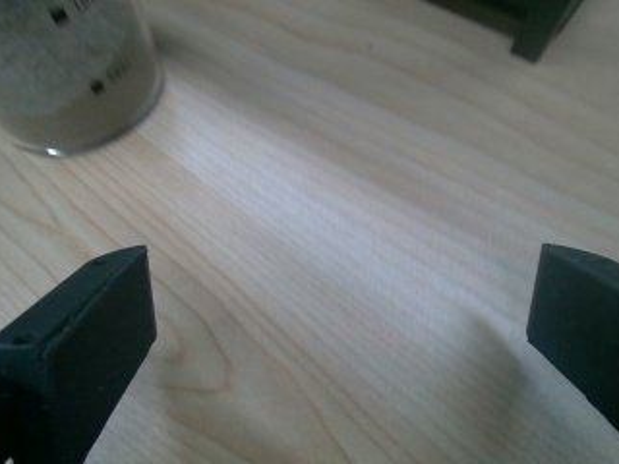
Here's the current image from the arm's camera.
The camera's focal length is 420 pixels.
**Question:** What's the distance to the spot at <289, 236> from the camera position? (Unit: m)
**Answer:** Approximately 0.110 m

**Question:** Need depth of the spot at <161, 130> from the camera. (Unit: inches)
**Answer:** Approximately 5.0 in

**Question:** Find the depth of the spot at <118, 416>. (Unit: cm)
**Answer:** Approximately 8.9 cm

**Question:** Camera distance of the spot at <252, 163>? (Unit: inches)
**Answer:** Approximately 4.8 in

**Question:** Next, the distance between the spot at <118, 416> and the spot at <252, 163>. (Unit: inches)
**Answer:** Approximately 2.8 in

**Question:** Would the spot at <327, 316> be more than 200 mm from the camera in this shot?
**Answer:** No

